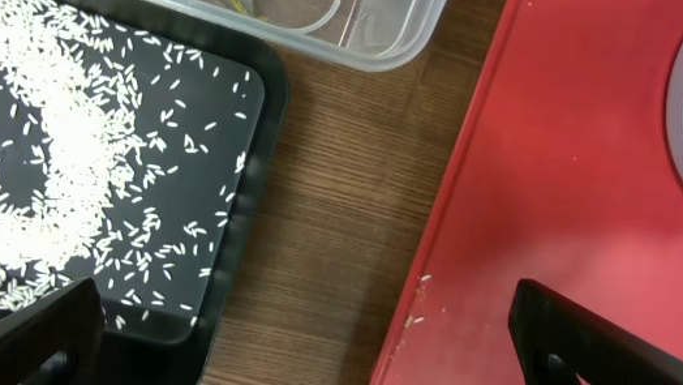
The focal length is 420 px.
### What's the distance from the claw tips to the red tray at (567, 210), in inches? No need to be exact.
9 in.

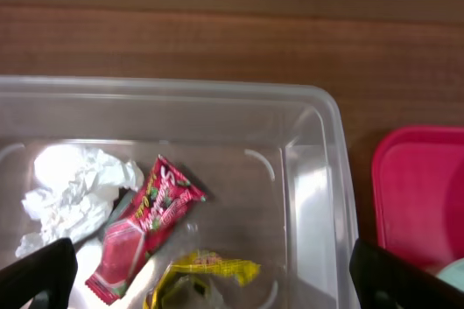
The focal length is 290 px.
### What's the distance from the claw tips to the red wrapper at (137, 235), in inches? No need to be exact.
6 in.

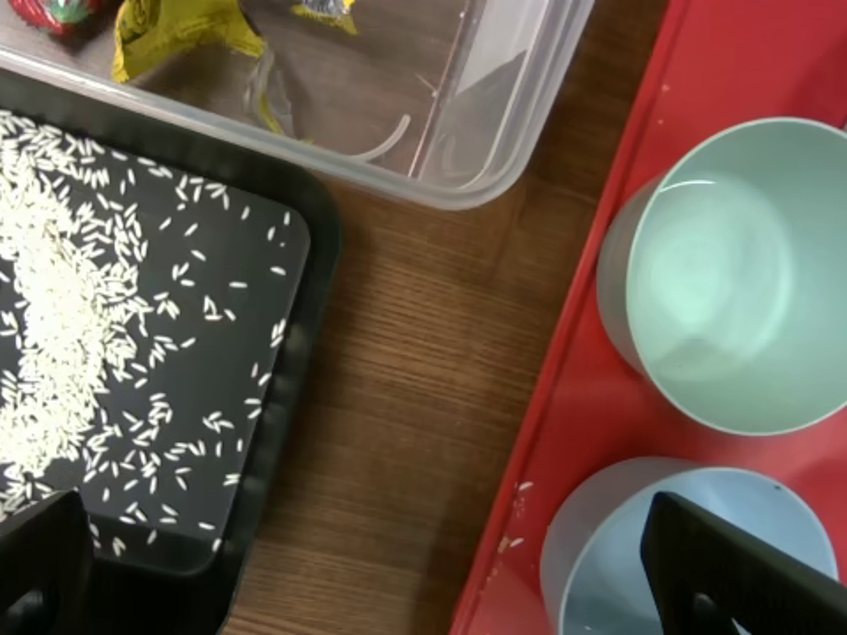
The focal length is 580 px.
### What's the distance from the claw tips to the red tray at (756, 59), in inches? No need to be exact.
11 in.

